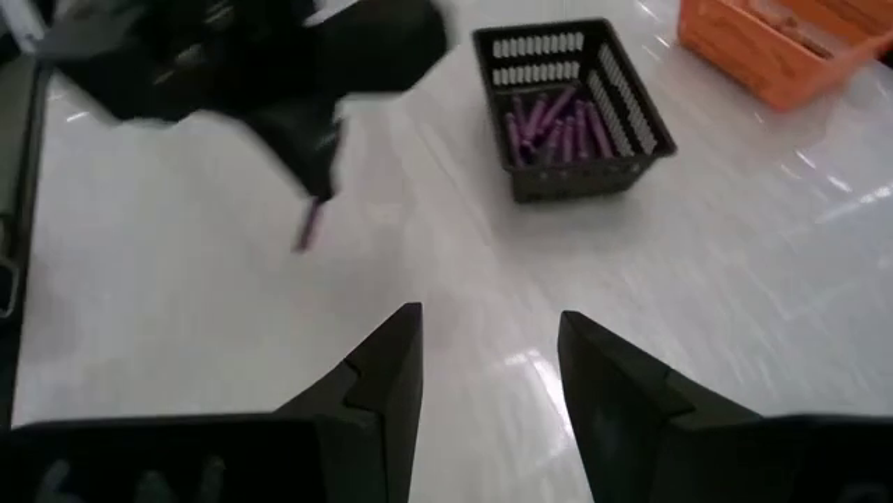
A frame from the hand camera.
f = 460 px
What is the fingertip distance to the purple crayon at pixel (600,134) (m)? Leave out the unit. 0.300
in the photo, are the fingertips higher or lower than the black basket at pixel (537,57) lower
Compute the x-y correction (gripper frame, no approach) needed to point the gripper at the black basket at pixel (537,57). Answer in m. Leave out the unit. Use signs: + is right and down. [0.065, -0.076]
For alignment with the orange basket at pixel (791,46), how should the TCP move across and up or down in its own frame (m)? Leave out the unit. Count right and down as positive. [0.255, -0.083]
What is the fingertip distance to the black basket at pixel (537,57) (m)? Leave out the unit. 0.340
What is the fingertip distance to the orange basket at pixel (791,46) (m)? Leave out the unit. 0.392
